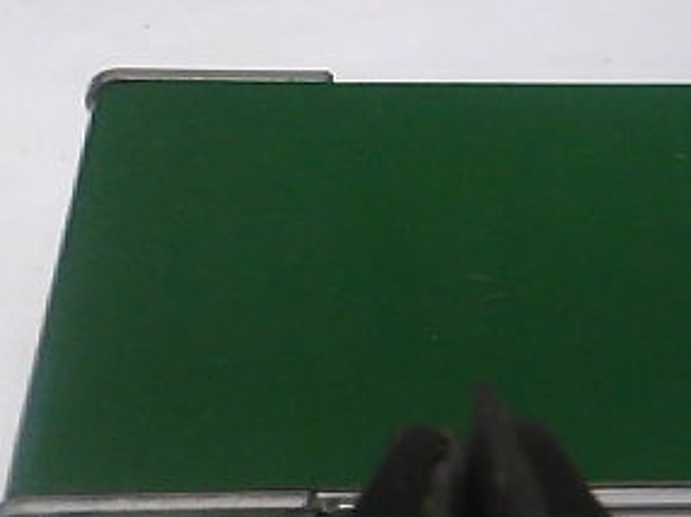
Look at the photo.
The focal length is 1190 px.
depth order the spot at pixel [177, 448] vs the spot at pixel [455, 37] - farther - The spot at pixel [455, 37].
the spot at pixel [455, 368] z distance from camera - 32.5 centimetres.
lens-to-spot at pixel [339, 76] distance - 50.0 centimetres.
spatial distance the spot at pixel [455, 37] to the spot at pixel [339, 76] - 5.5 centimetres.
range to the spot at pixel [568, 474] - 9.8 centimetres.
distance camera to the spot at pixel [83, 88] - 49.6 centimetres.
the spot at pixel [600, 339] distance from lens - 32.9 centimetres.
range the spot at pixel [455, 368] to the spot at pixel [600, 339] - 4.2 centimetres.
